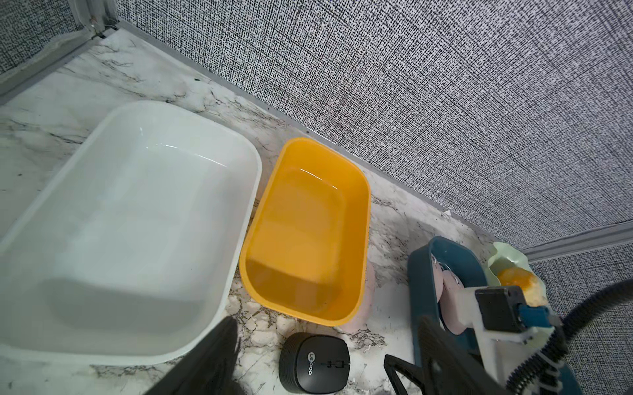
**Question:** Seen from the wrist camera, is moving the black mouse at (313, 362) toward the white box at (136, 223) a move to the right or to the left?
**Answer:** left

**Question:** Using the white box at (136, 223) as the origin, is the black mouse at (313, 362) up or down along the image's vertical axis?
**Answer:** down

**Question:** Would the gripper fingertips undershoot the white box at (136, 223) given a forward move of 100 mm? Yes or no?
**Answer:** yes

